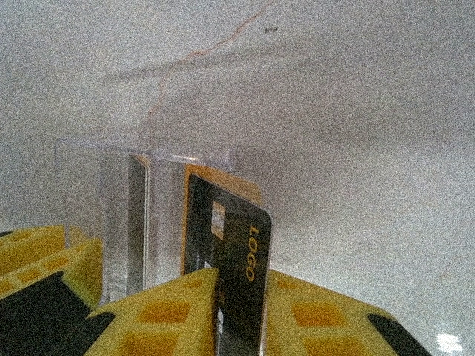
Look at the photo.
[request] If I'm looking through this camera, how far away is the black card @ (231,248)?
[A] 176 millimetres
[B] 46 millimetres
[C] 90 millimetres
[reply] [C]
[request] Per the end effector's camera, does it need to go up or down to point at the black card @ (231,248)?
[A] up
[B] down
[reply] [A]
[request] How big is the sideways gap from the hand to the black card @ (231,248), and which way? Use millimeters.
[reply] 3 millimetres left.
